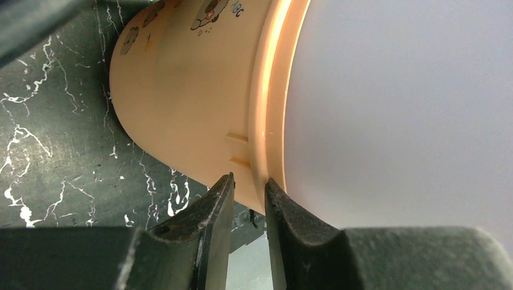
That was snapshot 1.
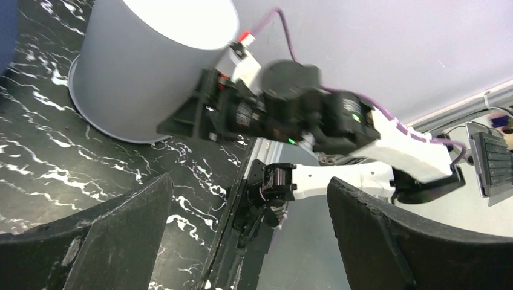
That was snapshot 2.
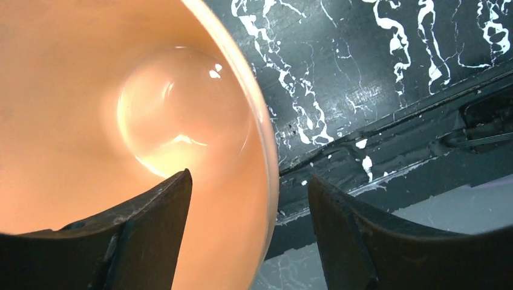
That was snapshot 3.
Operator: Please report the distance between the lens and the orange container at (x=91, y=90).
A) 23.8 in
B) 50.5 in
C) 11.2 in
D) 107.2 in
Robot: C
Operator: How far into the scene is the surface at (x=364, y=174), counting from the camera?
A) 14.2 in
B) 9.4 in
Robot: A
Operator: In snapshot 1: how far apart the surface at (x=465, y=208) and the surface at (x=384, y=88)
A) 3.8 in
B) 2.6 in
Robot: B
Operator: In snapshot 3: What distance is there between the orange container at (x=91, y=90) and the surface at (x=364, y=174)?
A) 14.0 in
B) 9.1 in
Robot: A
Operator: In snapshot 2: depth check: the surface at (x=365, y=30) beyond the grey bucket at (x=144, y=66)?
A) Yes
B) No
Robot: A
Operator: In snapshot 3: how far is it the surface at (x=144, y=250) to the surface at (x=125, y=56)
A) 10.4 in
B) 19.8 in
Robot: A
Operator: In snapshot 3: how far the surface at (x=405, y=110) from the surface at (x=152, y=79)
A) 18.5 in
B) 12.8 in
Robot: B
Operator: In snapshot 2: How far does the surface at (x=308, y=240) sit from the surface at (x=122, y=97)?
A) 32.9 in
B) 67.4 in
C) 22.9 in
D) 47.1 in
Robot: C
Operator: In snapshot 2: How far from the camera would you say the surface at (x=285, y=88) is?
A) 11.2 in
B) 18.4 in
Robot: A
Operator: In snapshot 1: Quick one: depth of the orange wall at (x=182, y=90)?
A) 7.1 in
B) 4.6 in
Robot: A
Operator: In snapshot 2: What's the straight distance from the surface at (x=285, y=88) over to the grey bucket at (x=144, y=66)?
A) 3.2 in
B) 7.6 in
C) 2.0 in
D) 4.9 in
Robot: B
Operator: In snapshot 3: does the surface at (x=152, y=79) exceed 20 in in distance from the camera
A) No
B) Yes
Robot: A
